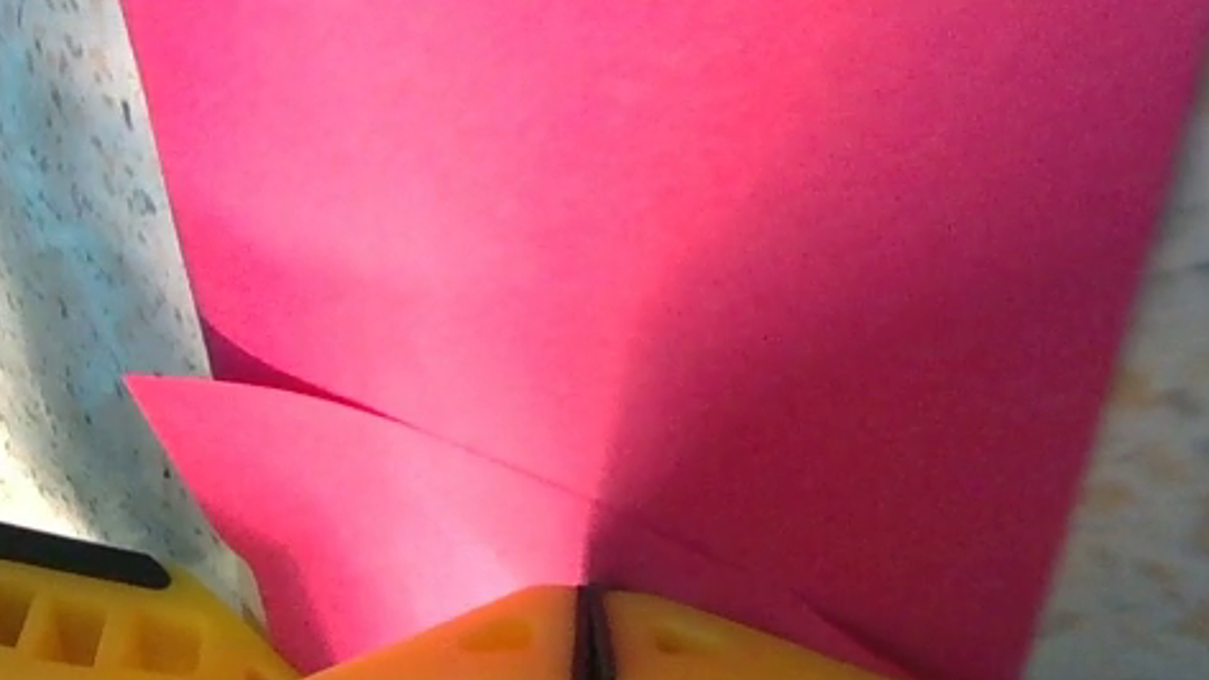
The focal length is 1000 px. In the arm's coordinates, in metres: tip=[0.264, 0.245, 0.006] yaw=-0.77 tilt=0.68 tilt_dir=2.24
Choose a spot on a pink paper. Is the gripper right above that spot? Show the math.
Pink paper: at (670, 42)
Spot straight below the gripper: (605, 626)
Error right in the picture ≈ 0.007 m
Error up in the picture ≈ 0.056 m
Picture right, in the arm's axes = (cos(yaw), sin(yaw)) = (cos(-0.77), sin(-0.77)) = (0.718, -0.696)
Picture up, in the arm's axes = (-sin(yaw), cos(yaw)) = (0.696, 0.718)
Move = error right × picture right + error up × picture up = 0.007 × (0.718, -0.696) + 0.056 × (0.696, 0.718) = (0.044, 0.035) m
Target = tip + move = (0.264, 0.245) + (0.044, 0.035) = (0.308, 0.280) m
Distance to move = √(0.044² + 0.035²) = 0.056 m
Lined up (within 0.02 m)? 0.056 ≥ 0.02, so no
